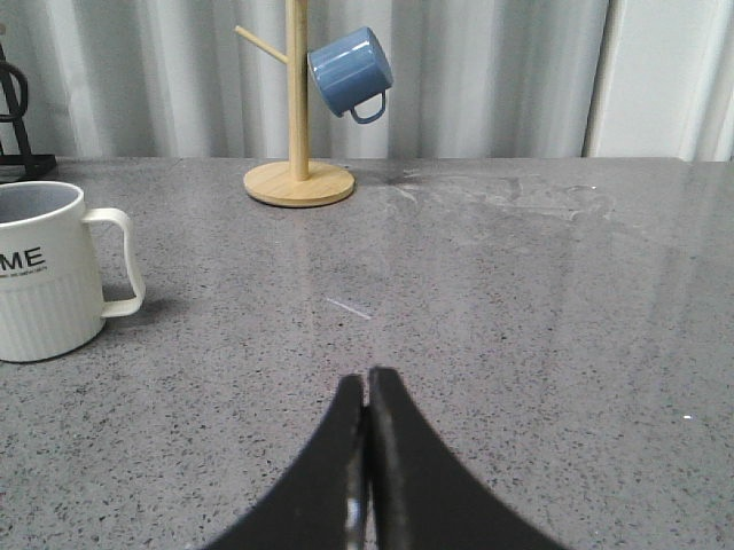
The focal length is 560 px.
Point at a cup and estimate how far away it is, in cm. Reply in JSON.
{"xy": [54, 308], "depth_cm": 34.4}
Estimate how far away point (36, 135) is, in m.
0.764
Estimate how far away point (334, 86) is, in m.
0.556
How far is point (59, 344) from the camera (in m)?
0.356
